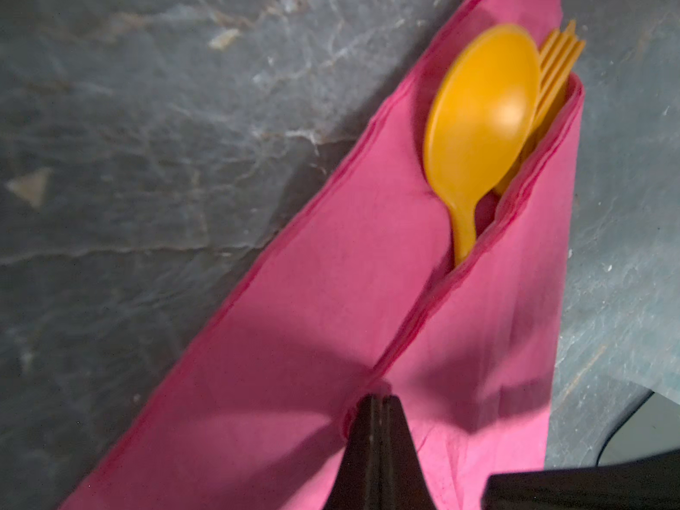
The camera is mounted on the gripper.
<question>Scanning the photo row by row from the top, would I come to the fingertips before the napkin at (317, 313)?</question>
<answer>no</answer>
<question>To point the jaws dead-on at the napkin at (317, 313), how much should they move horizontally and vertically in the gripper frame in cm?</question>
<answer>left 1.6 cm; up 3.9 cm</answer>
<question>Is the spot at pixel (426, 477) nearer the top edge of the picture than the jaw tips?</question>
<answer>no</answer>
